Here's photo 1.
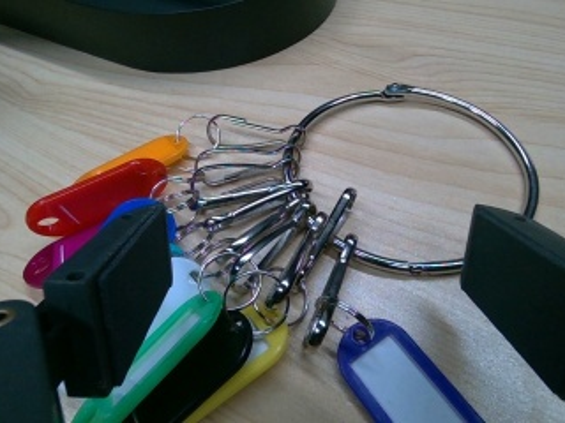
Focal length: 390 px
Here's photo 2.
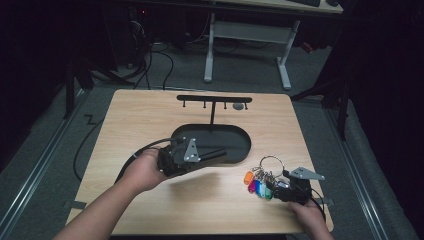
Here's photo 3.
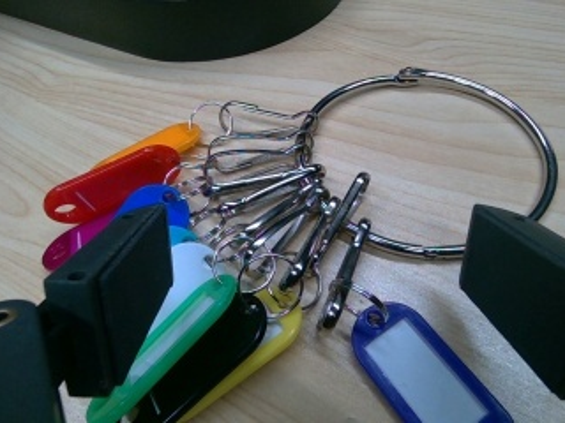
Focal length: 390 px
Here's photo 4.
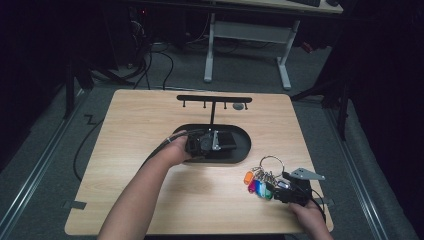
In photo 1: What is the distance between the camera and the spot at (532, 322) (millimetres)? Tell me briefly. I'd estimate 71 millimeters.
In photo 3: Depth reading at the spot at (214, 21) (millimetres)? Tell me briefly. It's about 172 millimeters away.
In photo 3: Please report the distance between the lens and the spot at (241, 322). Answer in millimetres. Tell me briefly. Depth: 101 millimeters.
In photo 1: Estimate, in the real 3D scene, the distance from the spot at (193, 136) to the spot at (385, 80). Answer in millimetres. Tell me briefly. Close to 90 millimeters.
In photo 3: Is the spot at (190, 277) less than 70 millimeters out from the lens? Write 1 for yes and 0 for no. 0
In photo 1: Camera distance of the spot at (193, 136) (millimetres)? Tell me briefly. 162 millimeters from the camera.
